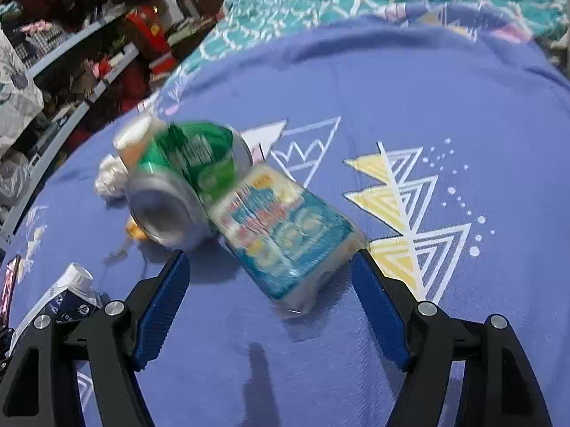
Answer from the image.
Operator: Which half of the picture would contain the dented green can at (182,183), right or left, after a flip that keeps the left and right edges where they are?
Robot: left
Operator: If a caption for this image read 'the dented green can at (182,183) is on the left, the teal snack packet at (292,236) is on the right', would the caption contain an error?
Robot: no
